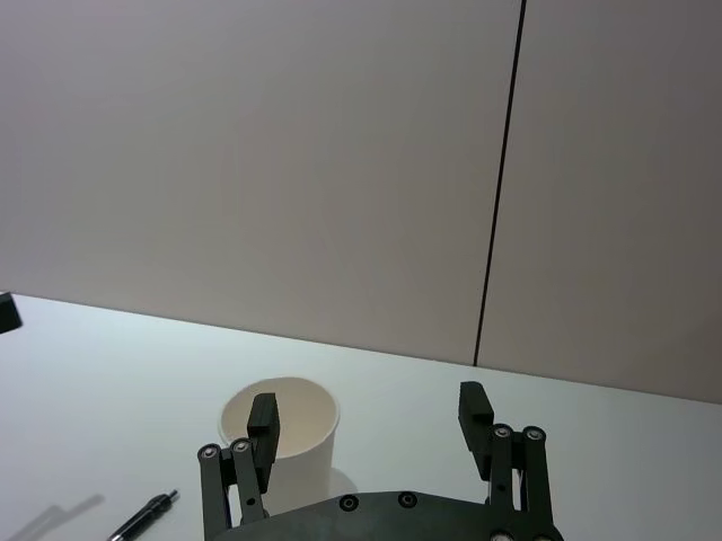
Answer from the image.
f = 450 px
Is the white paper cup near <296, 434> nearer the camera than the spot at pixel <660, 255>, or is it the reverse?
The white paper cup near <296, 434>
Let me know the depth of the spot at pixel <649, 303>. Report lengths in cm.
48.2 centimetres
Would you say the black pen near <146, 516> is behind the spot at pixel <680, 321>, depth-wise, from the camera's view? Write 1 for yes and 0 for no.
0
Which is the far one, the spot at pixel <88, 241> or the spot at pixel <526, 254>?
The spot at pixel <88, 241>
